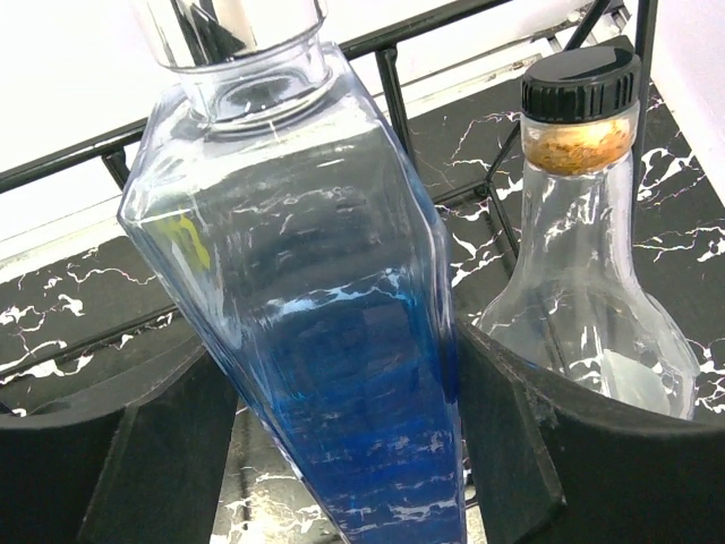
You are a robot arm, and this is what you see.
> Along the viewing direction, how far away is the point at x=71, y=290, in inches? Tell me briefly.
Roughly 13.0 inches.
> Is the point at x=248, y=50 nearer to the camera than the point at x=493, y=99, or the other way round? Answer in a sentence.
The point at x=248, y=50 is in front.
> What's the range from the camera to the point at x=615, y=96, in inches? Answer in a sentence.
The camera is 4.3 inches from the point at x=615, y=96.
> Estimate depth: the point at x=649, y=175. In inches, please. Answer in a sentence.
The camera is 13.0 inches from the point at x=649, y=175.
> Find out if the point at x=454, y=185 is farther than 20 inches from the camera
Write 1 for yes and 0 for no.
0
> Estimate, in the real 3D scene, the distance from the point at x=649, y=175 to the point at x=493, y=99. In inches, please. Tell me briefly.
Best guess: 5.1 inches.
